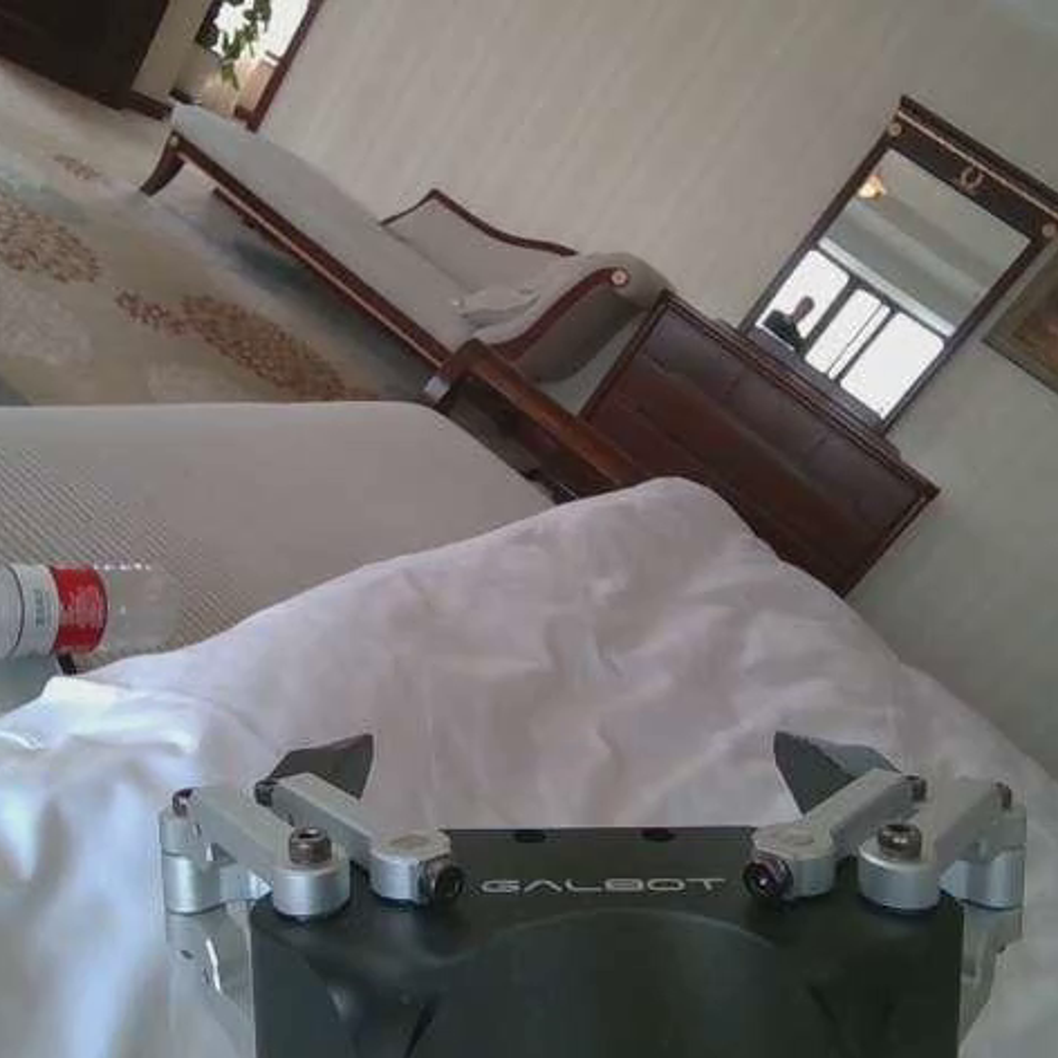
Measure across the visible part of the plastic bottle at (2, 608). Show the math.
Actual span ≈ 5.8 cm
Opposite edges: (1, 568), (5, 658)
Span in the image = √((5 − 1)² + (658 − 568)²) = 90 px
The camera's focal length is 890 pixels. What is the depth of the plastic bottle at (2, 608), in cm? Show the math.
Depth = focal length × actual span ÷ span in the image = 890 × 5.8 ÷ 90 = 57.4 cm
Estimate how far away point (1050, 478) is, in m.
3.177
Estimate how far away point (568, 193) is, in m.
3.564
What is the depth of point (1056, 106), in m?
2.997
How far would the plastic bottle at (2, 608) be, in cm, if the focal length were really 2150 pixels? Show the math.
Depth = focal length × actual span ÷ span in the image = 2150 × 5.8 ÷ 90 = 138.6 cm
